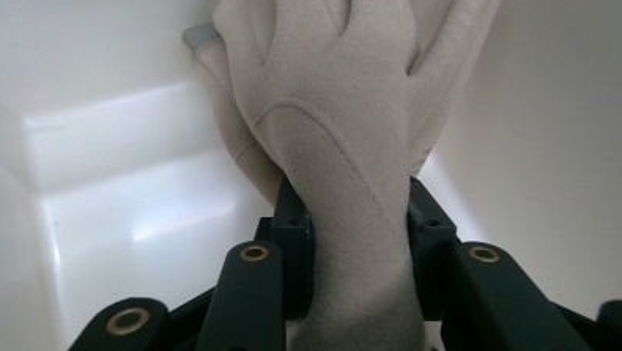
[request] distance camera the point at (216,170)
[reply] 8.1 in
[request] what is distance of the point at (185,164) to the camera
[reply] 8.1 in
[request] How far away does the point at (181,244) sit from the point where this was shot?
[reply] 7.4 in
